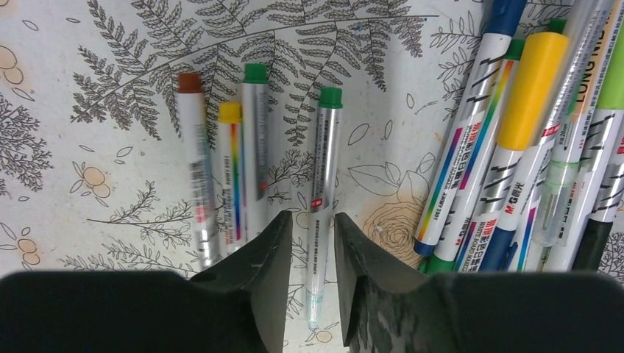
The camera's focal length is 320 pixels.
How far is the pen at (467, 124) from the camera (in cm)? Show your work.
Actual size ≈ 1.0 cm
Endpoints: (454, 120), (478, 129)
Size in the image = √((478 - 454)² + (129 - 120)²) = 26 px
Distance from the camera = focal length · actual size / size in the image = 320 · 1.0 / 26 = 12.3 cm
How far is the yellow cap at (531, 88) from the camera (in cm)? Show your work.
Actual size ≈ 4.2 cm
Endpoints: (513, 149), (549, 32)
Size in the image = √((549 - 513)² + (149 - 32)²) = 122 px
Distance from the camera = focal length · actual size / size in the image = 320 · 4.2 / 122 = 11.0 cm
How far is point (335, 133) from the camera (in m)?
0.135
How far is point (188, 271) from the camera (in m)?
0.171
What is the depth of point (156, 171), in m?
0.151
